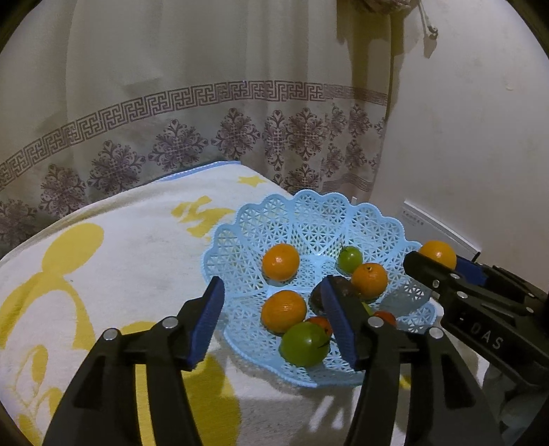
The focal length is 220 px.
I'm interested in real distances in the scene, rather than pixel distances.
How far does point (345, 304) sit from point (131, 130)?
48.5cm

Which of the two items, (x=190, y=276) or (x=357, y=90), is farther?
(x=357, y=90)

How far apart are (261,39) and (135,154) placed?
0.39 m

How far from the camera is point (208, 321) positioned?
0.09 meters

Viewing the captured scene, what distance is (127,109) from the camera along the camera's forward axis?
1.052 feet

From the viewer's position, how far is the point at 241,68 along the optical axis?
418 millimetres

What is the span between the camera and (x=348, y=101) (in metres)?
0.70

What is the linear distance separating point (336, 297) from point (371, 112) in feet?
2.83

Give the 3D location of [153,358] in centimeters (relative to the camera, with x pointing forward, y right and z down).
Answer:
(5.2, -3.9, 4.4)

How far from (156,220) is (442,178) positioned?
0.92 m

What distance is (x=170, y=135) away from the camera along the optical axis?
0.42 m

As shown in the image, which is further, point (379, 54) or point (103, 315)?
point (379, 54)

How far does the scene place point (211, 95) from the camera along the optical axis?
417mm

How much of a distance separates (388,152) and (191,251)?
2.865 ft

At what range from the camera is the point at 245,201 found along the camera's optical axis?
0.33 metres

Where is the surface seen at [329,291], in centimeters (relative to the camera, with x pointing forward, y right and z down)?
(10.3, 2.8, 3.4)

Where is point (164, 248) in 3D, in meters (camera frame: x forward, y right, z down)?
(0.250, -0.141, 0.033)

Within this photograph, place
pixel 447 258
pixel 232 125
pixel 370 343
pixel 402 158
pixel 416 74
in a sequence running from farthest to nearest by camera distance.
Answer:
pixel 402 158
pixel 416 74
pixel 232 125
pixel 447 258
pixel 370 343

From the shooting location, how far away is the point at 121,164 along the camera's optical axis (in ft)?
1.22

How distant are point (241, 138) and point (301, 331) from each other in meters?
0.51

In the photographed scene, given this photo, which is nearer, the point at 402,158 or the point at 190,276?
the point at 190,276

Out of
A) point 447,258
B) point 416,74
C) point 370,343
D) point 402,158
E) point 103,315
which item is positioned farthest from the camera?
point 402,158

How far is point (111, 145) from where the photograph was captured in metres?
0.34
